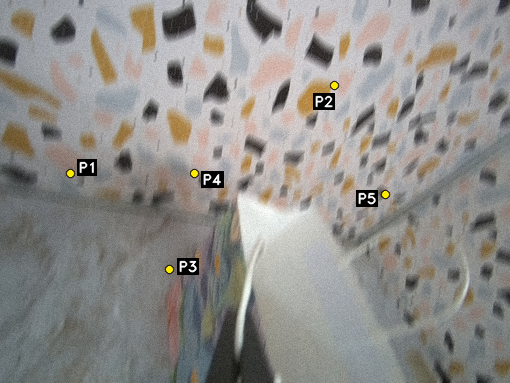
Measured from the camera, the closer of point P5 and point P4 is point P4.
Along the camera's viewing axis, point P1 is 376 mm out.
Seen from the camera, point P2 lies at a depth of 416 mm.
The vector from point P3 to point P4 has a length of 194 mm.
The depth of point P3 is 393 mm.
